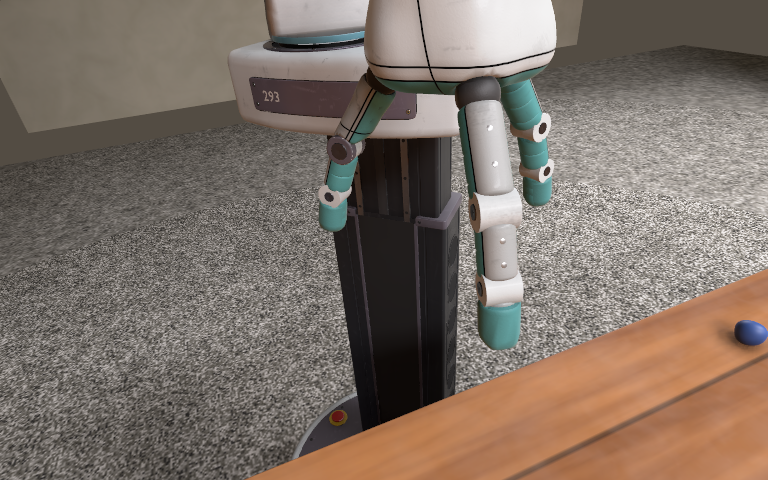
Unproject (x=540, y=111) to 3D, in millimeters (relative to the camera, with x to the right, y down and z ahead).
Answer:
(78, -64, 222)

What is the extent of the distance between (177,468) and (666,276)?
2.02 metres

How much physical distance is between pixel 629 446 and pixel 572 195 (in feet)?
8.14

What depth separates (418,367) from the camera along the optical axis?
89.9 centimetres

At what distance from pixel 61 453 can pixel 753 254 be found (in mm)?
2841

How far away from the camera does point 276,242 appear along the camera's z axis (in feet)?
7.92

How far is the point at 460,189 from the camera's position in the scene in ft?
9.20

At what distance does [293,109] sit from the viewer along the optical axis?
0.46 metres

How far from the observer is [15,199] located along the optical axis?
314.9 centimetres

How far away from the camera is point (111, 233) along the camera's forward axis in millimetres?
2627

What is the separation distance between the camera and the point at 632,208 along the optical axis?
8.073 ft

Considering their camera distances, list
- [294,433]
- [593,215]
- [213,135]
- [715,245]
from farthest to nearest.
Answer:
[213,135] > [593,215] > [715,245] > [294,433]

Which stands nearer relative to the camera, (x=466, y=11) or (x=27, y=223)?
(x=466, y=11)

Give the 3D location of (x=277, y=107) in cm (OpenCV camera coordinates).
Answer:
(-11.2, -13.9, 46.9)

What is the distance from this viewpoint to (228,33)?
4820 millimetres

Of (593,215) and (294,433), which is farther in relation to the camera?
(593,215)

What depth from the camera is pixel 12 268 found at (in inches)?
93.41

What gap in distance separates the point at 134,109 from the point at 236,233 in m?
3.25

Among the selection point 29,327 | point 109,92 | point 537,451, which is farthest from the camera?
point 109,92

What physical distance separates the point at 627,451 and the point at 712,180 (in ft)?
9.70

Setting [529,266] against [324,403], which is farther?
[529,266]

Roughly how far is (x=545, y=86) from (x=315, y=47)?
484.2 centimetres

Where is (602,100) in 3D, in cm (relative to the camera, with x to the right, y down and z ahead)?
(203.9, -130.2, 417.4)
